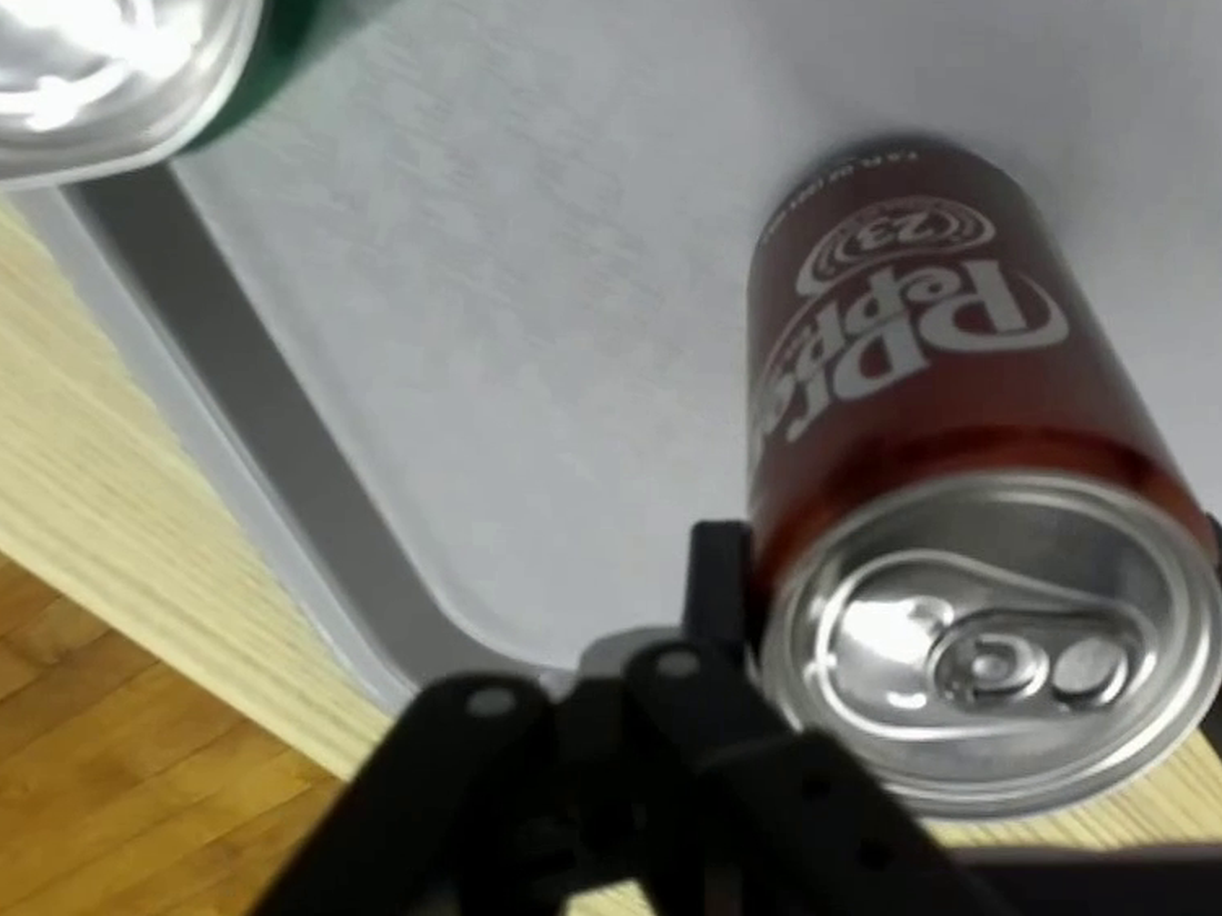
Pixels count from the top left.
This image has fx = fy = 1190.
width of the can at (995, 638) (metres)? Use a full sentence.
Measured across, the can at (995, 638) comes to 0.051 metres.

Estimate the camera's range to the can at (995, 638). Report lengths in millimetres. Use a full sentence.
The z-distance from the camera to the can at (995, 638) is 139 millimetres.

